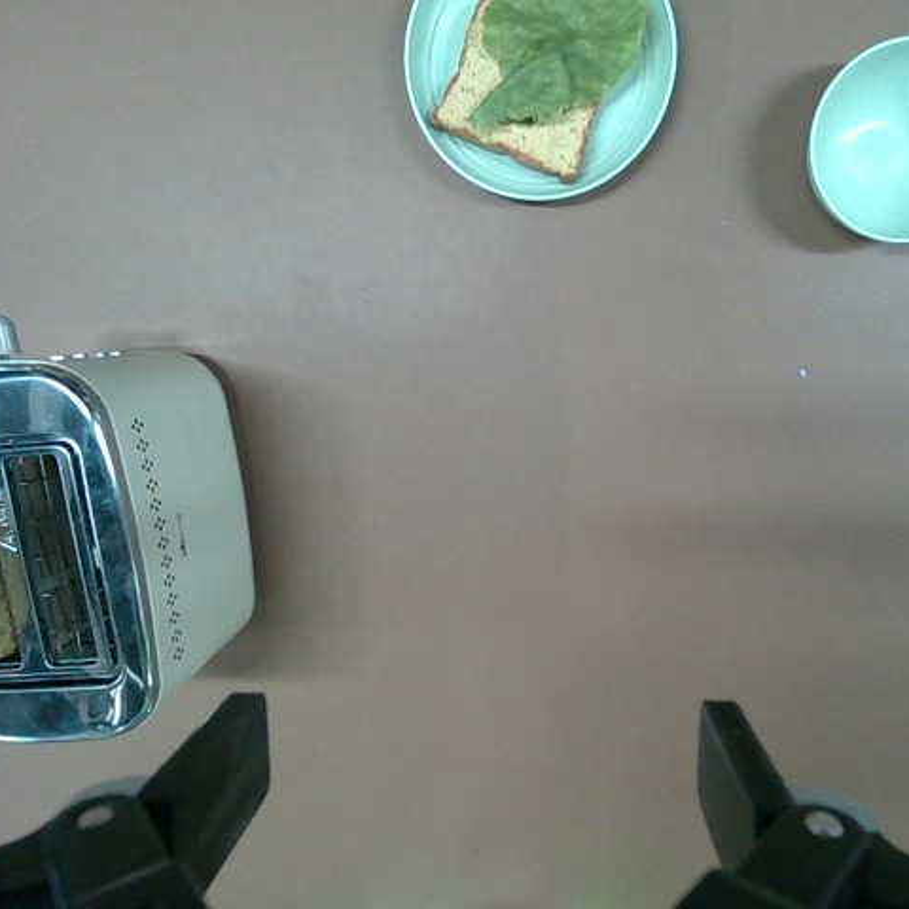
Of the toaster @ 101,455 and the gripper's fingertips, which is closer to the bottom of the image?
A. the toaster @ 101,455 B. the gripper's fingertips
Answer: B. the gripper's fingertips
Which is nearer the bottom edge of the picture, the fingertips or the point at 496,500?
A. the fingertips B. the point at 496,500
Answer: A. the fingertips
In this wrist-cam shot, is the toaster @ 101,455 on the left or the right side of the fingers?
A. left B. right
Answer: A. left
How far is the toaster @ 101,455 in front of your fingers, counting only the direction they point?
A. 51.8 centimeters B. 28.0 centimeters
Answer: B. 28.0 centimeters
